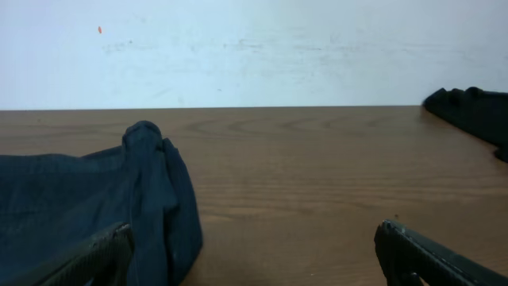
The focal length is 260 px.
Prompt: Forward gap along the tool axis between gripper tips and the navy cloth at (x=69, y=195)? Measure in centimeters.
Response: Around 17.4 cm forward.

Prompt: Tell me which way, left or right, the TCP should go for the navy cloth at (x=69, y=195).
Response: Pretty sure it's left.

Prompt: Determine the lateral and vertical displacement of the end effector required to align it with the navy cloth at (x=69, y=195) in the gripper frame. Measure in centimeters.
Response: You'd move 22.2 cm left and 11.6 cm down.

